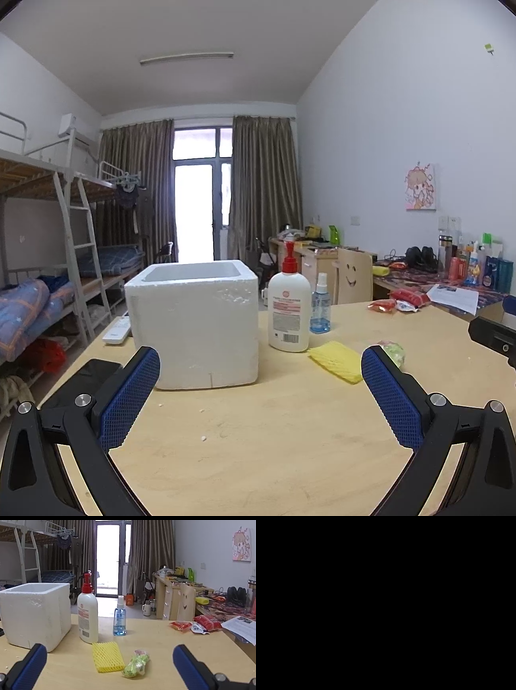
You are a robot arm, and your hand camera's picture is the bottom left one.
I'm trying to tell which is farther from the camera, the lotion pump bottle @ x=88, y=617 or the green soft packet @ x=136, y=665. Answer: the lotion pump bottle
Tell me the distance between the camera and the small blue spray bottle @ x=119, y=618. Round it. Answer: about 18 in
Along its longest axis, how long is the lotion pump bottle @ x=88, y=617? Round it. Answer: about 8 in
